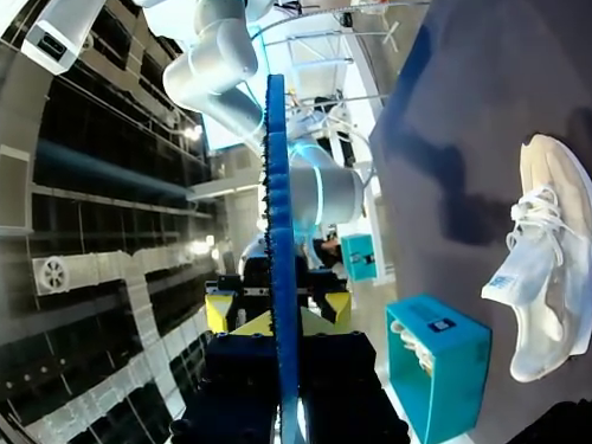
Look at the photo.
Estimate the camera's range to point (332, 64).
approximately 285.4 centimeters

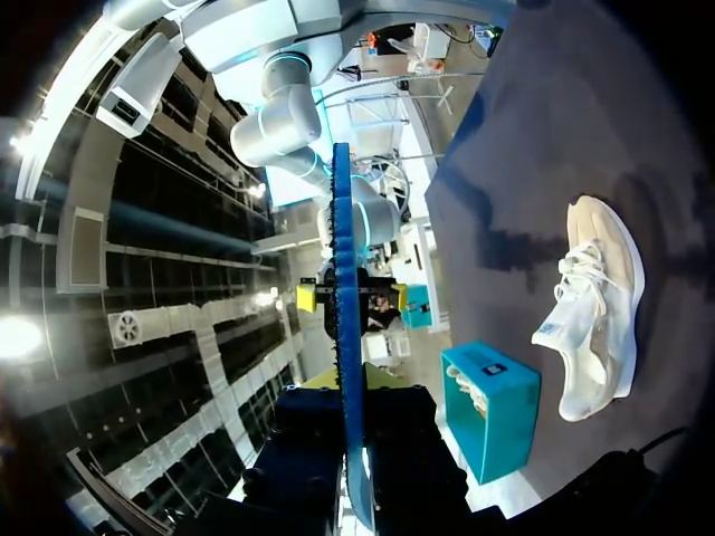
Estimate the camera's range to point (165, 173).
approximately 341.9 centimeters

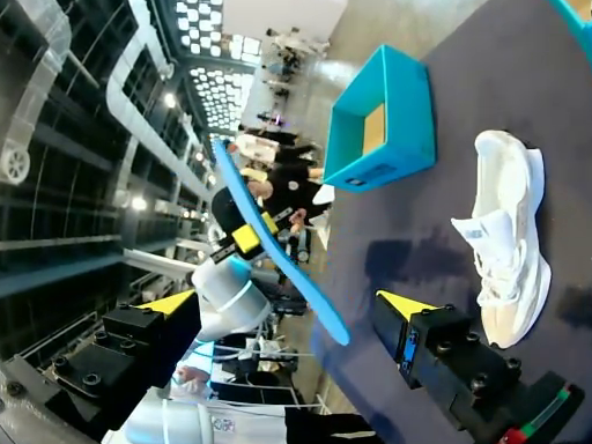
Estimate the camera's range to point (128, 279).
approximately 588.6 centimeters

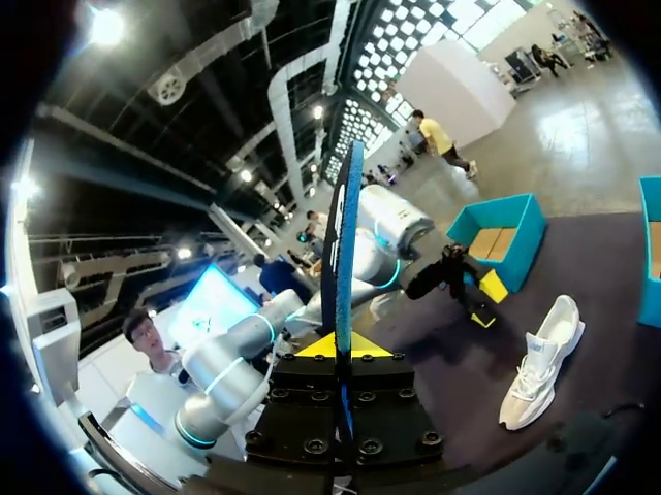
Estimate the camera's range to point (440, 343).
approximately 60.9 centimeters

